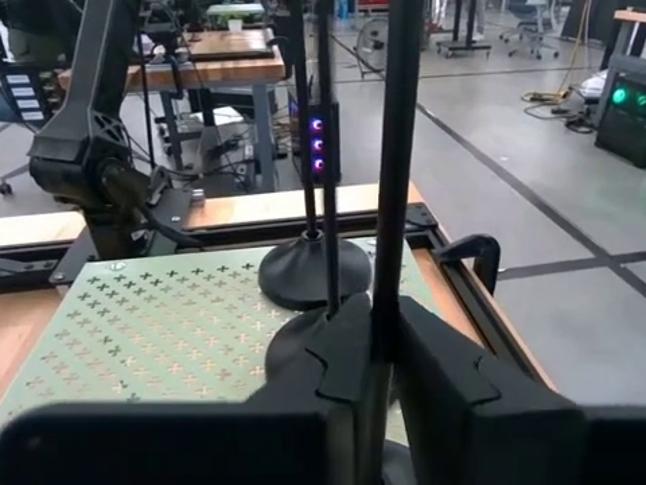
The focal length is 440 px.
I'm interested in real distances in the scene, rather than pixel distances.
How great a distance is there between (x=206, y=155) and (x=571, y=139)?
102.65 inches

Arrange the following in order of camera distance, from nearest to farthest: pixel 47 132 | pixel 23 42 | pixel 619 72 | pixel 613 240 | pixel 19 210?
pixel 47 132
pixel 23 42
pixel 613 240
pixel 19 210
pixel 619 72

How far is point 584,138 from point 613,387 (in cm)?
243.8

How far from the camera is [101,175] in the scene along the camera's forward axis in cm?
43.2

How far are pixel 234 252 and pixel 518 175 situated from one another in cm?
274.2

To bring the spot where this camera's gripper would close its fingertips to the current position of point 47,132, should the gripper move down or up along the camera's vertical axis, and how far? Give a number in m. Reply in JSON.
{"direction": "up", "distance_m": 0.123}

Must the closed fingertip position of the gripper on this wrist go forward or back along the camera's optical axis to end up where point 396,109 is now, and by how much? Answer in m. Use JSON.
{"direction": "back", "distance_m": 0.023}

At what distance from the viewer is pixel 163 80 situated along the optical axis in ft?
5.055

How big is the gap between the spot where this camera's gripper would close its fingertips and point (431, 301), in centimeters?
15.0

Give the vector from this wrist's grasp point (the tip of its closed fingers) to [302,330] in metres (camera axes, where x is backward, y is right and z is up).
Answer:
(-0.110, -0.026, -0.026)

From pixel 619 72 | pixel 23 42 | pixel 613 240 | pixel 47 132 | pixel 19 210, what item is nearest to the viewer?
pixel 47 132

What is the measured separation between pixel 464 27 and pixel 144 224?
20.039 ft

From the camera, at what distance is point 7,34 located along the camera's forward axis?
1.539 meters

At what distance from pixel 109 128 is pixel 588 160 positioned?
3122mm

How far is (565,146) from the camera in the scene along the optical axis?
3052mm

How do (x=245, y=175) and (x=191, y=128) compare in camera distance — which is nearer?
(x=245, y=175)

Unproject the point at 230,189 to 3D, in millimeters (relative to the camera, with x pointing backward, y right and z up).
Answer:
(-2323, -481, 281)

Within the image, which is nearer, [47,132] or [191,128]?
[47,132]

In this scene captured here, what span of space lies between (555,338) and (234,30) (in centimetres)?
207.8

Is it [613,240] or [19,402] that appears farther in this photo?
[613,240]

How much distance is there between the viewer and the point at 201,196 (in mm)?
643

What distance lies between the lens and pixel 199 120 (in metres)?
3.114

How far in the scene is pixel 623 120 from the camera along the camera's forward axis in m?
2.793

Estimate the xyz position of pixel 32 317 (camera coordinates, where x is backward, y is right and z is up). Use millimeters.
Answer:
(-460, -297, -77)

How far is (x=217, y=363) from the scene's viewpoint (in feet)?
0.710

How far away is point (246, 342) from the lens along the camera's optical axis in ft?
0.744

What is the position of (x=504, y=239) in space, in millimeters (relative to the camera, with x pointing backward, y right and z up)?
(-2089, 886, 17)
